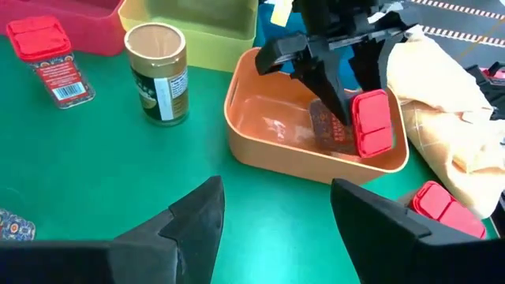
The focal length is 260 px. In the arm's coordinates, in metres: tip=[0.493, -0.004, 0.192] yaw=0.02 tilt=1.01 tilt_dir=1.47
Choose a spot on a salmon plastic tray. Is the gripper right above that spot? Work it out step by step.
Salmon plastic tray: pixel (269, 99)
Where the gripper would land: (234, 270)
Gap right in the picture ≈ 0.039 m
Gap up in the picture ≈ 0.232 m
Picture right, in the arm's axes = (cos(yaw), sin(yaw)) = (cos(0.02), sin(0.02)) = (1.000, 0.020)
Picture up, in the arm's axes = (-sin(yaw), cos(yaw)) = (-0.020, 1.000)
Move = gap right * picture right + gap up * picture up = 0.039 * (1.000, 0.020) + 0.232 * (-0.020, 1.000) = (0.034, 0.233) m
Target = tip + move = (0.493, -0.004) + (0.034, 0.233) = (0.527, 0.229) m
Length of the move = sqrt(0.034^2 + 0.233^2) = 0.235 m
Lined up (within 0.02 m)? 0.235 >= 0.02, so no
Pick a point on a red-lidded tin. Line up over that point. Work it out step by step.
Red-lidded tin: pixel (35, 34)
Where the gripper would land: (234, 270)
Gap right in the picture ≈ -0.234 m
Gap up in the picture ≈ 0.205 m
Picture right, in the arm's axes = (cos(yaw), sin(yaw)) = (cos(0.02), sin(0.02)) = (1.000, 0.020)
Picture up, in the arm's axes = (-sin(yaw), cos(yaw)) = (-0.020, 1.000)
Move = gap right * picture right + gap up * picture up = -0.234 * (1.000, 0.020) + 0.205 * (-0.020, 1.000) = (-0.238, 0.200) m
Target = tip + move = (0.493, -0.004) + (-0.238, 0.200) = (0.255, 0.196) m
Length of the move = sqrt((-0.238)^2 + 0.200^2) = 0.311 m
Lined up already (within 0.02 m)? 0.311 >= 0.02, so no
